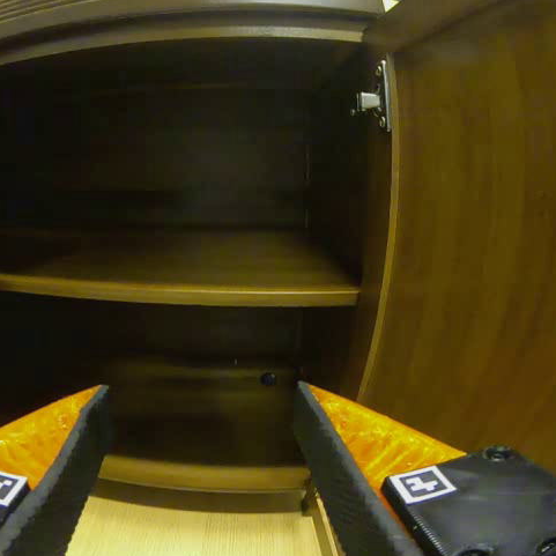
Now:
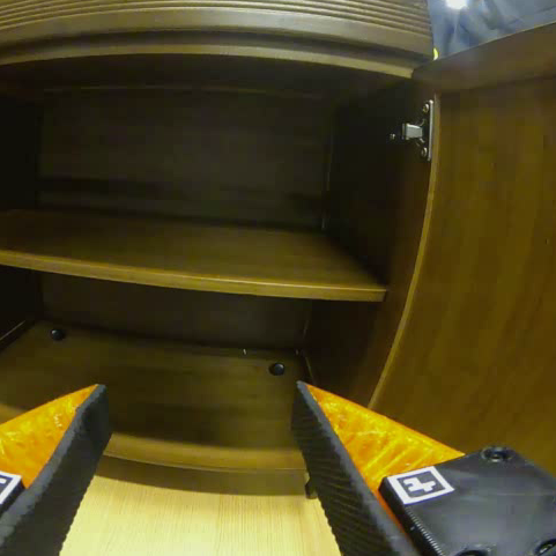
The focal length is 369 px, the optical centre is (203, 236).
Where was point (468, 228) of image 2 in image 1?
[442, 208]
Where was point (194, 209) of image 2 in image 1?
[171, 217]
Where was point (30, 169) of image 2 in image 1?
[4, 187]
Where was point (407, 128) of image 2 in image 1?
[362, 98]
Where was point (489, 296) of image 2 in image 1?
[473, 294]
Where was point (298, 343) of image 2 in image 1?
[295, 351]
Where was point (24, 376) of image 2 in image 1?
[9, 396]
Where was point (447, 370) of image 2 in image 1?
[431, 387]
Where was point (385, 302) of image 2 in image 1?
[359, 305]
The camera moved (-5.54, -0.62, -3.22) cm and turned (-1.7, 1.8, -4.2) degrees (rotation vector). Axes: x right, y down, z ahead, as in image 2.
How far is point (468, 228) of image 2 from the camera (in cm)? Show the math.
Match in image 1: (442, 208)
Lens distortion: too large to triangulate
Estimated depth ≈ 20.2 cm
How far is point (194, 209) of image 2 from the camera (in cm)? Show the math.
Match in image 1: (171, 217)
Lens distortion: small
Corrected for the turn = (171, 217) rotated by (1.7, -1.8, 4.2) degrees = (161, 203)
Disparity in x = 161 − 194 = -33 px
Pixels from centre = 161 − 203 = -42 px
Depth = (focal length × move right − pixels from centre × move ahead) ÷ disparity = (369 × (-5.54) − (-42) × (-3.22)) ÷ (-33) = (-2044.26 − 135.24) ÷ (-33) = -2179.5 ÷ (-33) = 66.0 cm
